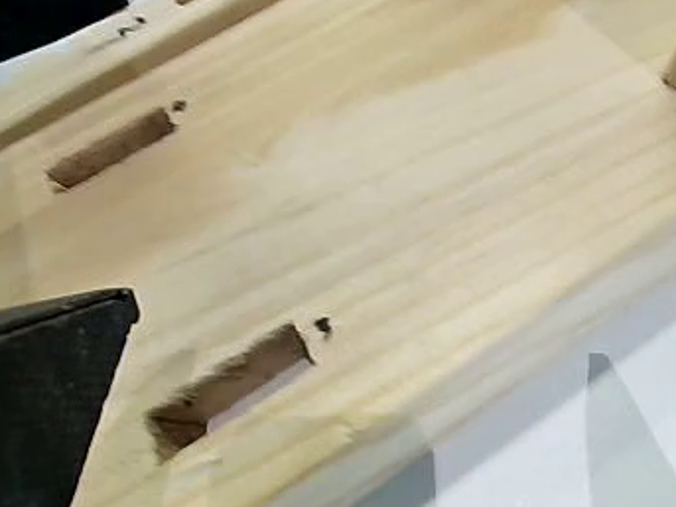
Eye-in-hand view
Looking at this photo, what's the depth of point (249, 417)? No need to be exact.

about 13 centimetres

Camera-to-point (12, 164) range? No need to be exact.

about 20 centimetres

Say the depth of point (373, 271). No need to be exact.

about 14 centimetres

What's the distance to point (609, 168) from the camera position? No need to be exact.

about 13 centimetres

